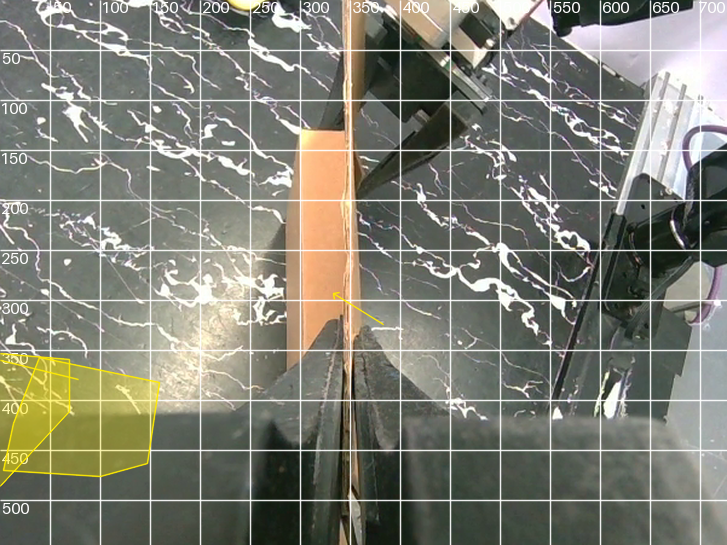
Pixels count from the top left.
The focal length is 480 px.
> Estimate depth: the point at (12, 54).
15.4 inches
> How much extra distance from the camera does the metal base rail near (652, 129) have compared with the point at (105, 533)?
23.1 inches
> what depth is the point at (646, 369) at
19.2 inches
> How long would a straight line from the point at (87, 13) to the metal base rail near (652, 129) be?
25.8 inches
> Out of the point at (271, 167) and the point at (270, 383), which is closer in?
the point at (270, 383)
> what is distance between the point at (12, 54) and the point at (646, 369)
25.9 inches
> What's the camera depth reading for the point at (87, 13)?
16.7 inches
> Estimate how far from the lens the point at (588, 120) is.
22.9 inches
